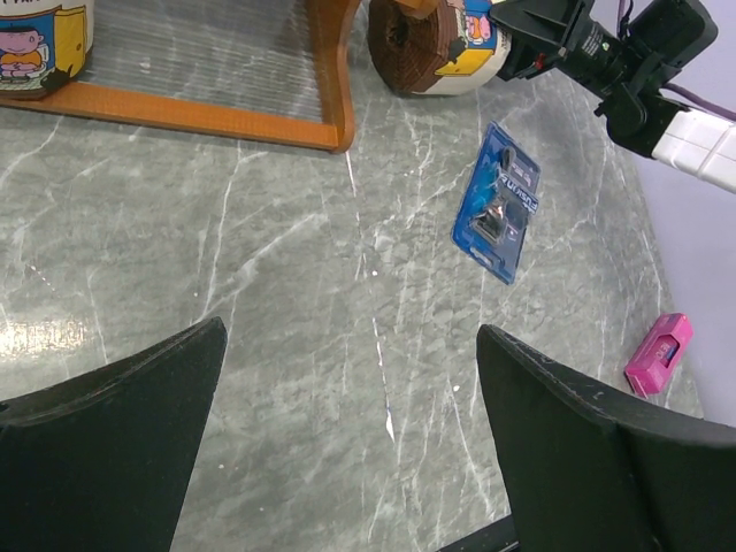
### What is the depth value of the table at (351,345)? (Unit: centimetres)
About 39.8 centimetres.

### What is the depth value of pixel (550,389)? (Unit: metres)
I'd estimate 0.090 metres.

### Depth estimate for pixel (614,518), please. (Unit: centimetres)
Looks like 6.7 centimetres.

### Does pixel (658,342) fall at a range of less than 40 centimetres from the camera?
nope

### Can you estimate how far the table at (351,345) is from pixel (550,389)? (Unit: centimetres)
Straight line: 31.4 centimetres.

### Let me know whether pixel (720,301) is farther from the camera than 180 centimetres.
nope

